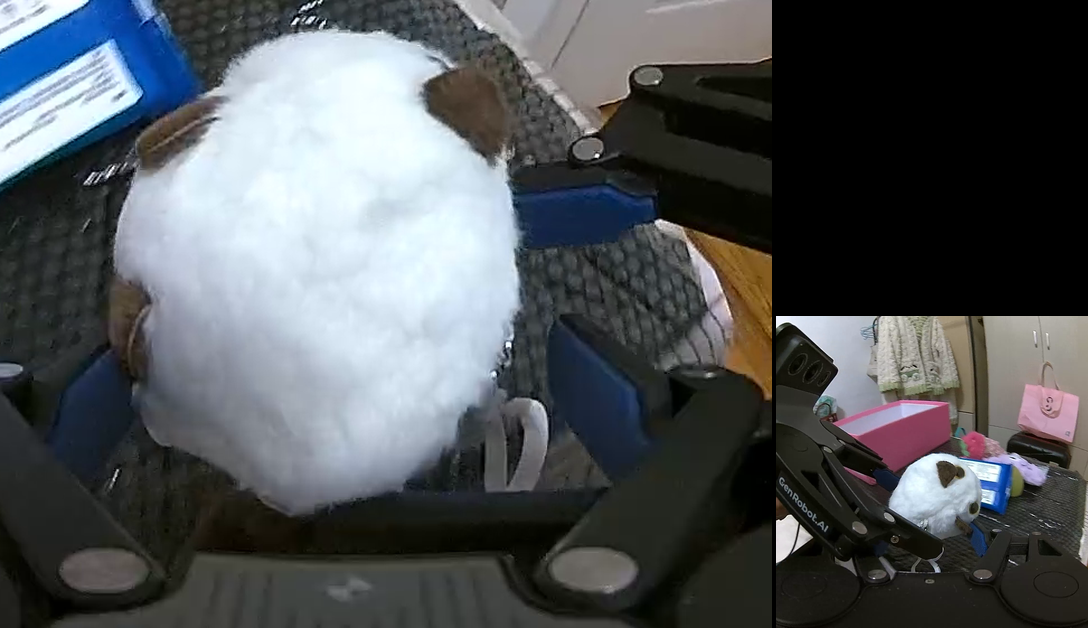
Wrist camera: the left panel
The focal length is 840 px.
Question: Is the white plush seen at x=320, y=271 nearer the camera than the spot at x=163, y=86 is?
Answer: yes

Question: Find the depth of the spot at x=723, y=489.
Answer: 0.081 m

Question: what is distance of the spot at x=202, y=326 to the camera
Answer: 0.122 m

Question: How far is the spot at x=760, y=301 located from the spot at x=202, y=326?
Answer: 1.218 m

Question: What depth would a depth sensor at the camera report for the spot at x=28, y=302?
Answer: 0.231 m

Question: What's the camera's distance to the spot at x=760, y=301?
Answer: 1.185 m

Question: Length of the straight line joining the white plush seen at x=320, y=271 and the spot at x=163, y=86?
Answer: 0.180 m

Question: Please determine whether the spot at x=391, y=240 is closer to the camera than the spot at x=619, y=542.
Answer: no

